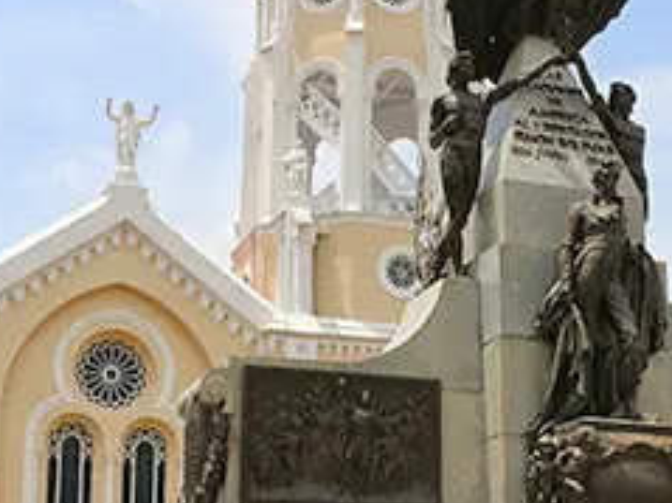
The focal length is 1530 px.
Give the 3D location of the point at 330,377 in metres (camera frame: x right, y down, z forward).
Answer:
(-0.04, 0.92, 11.16)

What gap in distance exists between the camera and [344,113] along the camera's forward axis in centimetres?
4752

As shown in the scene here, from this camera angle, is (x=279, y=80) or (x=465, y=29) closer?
(x=465, y=29)

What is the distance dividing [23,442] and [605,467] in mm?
28672

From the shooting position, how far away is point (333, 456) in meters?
11.0

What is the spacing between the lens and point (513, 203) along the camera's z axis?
38.8 ft

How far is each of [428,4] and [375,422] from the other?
39.7 m

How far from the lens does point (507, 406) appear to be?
11.2 meters

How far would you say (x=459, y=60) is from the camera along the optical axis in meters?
12.3

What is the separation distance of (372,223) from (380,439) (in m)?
34.4

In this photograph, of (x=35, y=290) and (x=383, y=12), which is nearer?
(x=35, y=290)

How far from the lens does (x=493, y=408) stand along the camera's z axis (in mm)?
11336

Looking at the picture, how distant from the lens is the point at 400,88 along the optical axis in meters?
49.6

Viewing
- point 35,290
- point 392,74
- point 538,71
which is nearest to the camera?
point 538,71

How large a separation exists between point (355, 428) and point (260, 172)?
38531 millimetres

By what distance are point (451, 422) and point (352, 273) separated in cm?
3366

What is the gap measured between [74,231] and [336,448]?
28.6 meters

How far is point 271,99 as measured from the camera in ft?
162

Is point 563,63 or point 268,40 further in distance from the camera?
point 268,40

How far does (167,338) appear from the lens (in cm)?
3901

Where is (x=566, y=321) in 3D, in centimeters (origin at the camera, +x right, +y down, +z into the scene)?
(168, 51, 1108)

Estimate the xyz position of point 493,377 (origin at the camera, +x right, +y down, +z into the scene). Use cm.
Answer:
(118, 95, 1140)

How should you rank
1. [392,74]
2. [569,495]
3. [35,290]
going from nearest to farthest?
[569,495] < [35,290] < [392,74]
